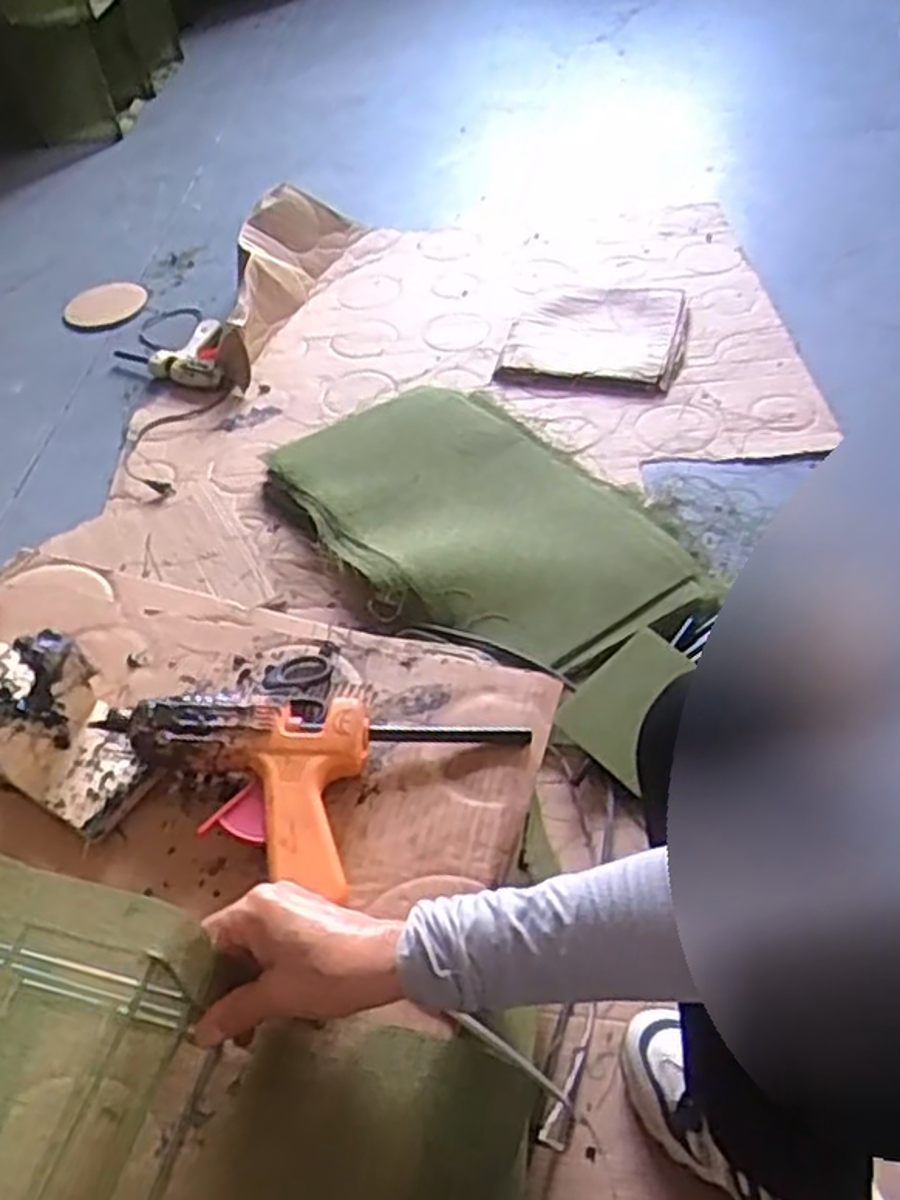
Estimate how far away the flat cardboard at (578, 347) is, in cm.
155.2
